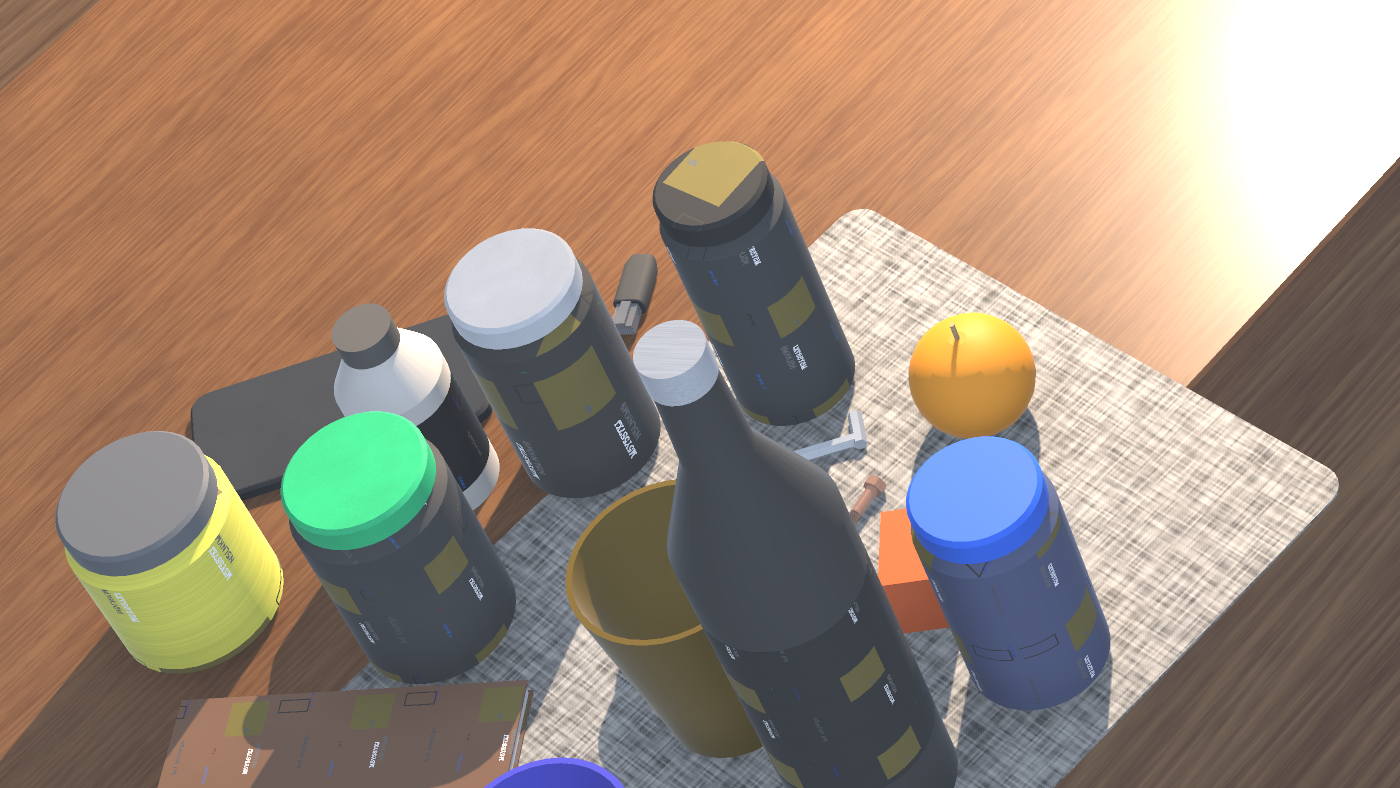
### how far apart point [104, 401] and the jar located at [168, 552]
Roughly 0.23 m in a straight line.

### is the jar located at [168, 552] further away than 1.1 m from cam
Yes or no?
yes

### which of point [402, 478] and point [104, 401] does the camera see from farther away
I'd go with point [104, 401].

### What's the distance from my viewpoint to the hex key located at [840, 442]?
It's 1.90 m away.

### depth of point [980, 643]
1.74 m from the camera.

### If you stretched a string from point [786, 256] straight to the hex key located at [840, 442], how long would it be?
About 0.11 m, straight-line.

